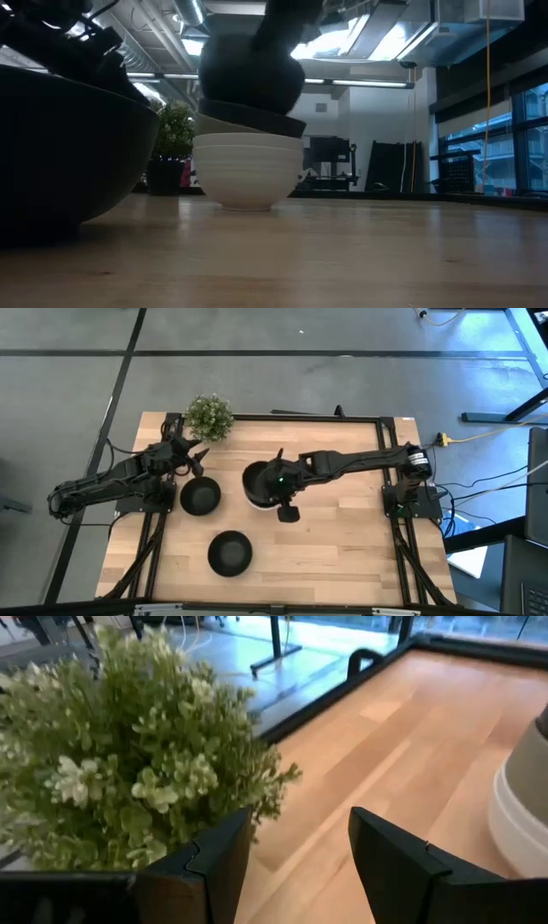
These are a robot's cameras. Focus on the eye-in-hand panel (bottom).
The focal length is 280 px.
Prompt: please estimate depth for the potted plant seen at [128, 763]
Report lengths in m.
Response: Approx. 0.167 m.

Prompt: By how much does the camera's distance to the spot at pixel [279, 665] exceed its distance to the spot at pixel [277, 854]? Report lengths in m.
Response: Approx. 2.653 m.

Prompt: Tell which is farther away: the spot at pixel [139, 674] or the spot at pixel [429, 691].
Response: The spot at pixel [429, 691].

Prompt: Where along the depth axis is the spot at pixel [310, 720], counting from the camera? Report lengths in m.
Response: Approx. 0.492 m.

Prompt: Which is farther from the spot the photo was taken from, the spot at pixel [381, 868] or the spot at pixel [459, 639]?
Response: The spot at pixel [459, 639].

Prompt: Compute the norm of the vector from the potted plant seen at [128, 763] to the spot at pixel [277, 854]. Report lengths in m.
Response: Approx. 0.185 m.

